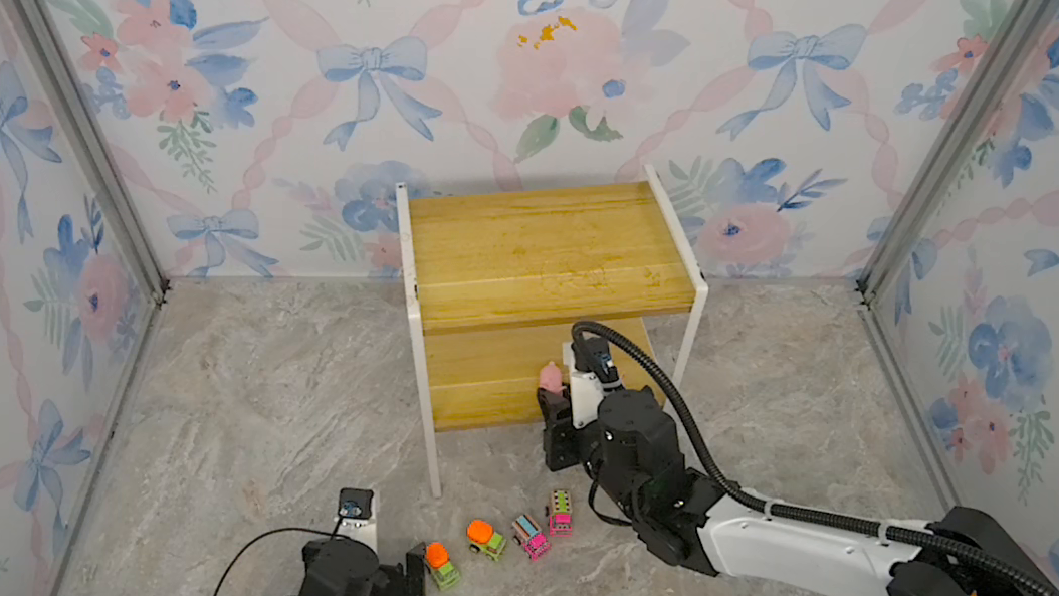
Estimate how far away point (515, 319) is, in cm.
73.8
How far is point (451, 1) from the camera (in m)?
0.92
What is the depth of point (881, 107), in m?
1.02
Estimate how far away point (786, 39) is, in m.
0.95
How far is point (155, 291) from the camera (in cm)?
124.4
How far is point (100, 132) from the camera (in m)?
1.04
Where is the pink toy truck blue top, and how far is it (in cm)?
(527, 533), 92.2 cm
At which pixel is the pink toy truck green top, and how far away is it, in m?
(561, 524), 0.938 m
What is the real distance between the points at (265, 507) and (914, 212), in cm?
102.0
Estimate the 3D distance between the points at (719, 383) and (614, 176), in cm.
34.2
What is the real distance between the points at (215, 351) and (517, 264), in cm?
57.2
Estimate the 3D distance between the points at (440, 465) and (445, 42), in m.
0.55
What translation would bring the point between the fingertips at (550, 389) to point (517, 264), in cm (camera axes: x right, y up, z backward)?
-4.4, 13.4, 9.9
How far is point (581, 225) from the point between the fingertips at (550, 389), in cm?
19.3
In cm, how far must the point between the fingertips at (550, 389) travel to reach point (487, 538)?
19.9
